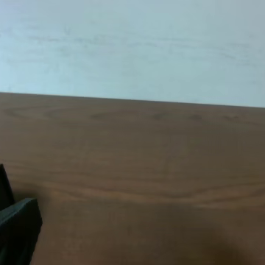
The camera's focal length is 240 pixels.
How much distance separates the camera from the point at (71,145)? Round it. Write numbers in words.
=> Seventeen inches.
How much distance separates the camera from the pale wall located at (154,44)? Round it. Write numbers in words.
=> Twenty-two inches.
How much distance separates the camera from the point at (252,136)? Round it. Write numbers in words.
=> Nineteen inches.
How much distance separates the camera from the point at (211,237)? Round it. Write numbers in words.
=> Eleven inches.
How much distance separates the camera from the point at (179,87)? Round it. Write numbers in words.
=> Twenty-three inches.
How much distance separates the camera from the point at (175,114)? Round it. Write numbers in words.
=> Twenty-two inches.
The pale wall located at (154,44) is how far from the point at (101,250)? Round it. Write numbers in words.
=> Eighteen inches.
